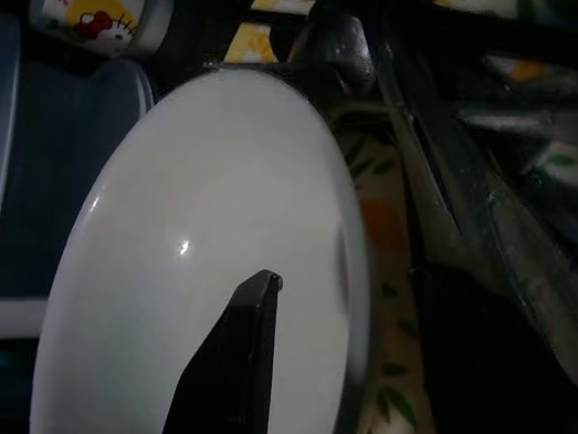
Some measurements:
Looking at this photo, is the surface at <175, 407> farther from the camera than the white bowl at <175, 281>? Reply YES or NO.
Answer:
NO.
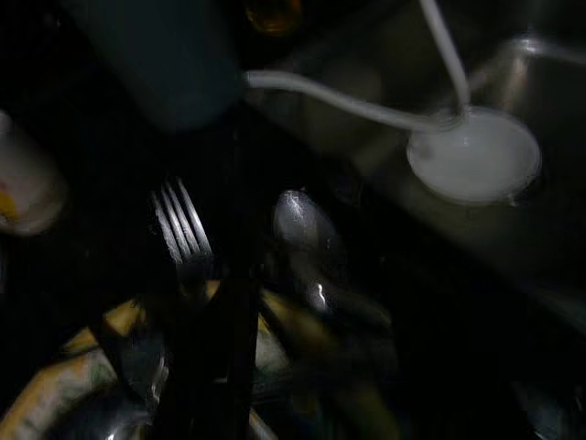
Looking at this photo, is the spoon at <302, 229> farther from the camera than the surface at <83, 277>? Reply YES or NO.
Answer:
NO.
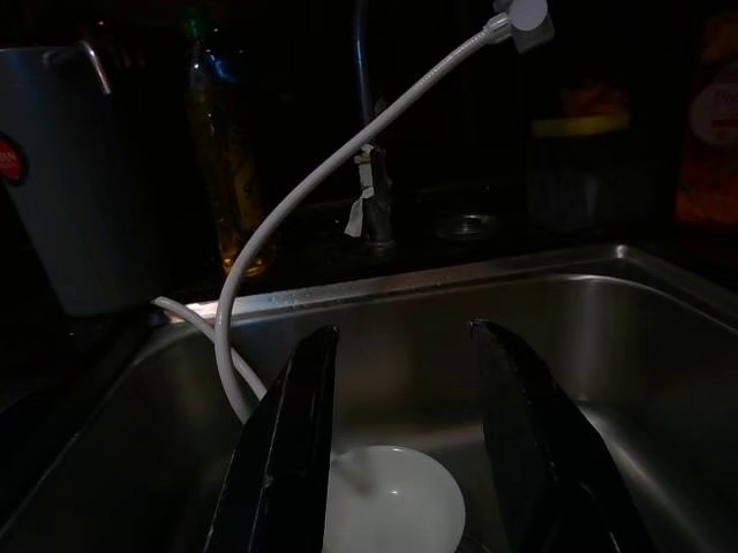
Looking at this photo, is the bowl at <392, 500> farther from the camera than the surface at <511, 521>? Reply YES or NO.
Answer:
YES.
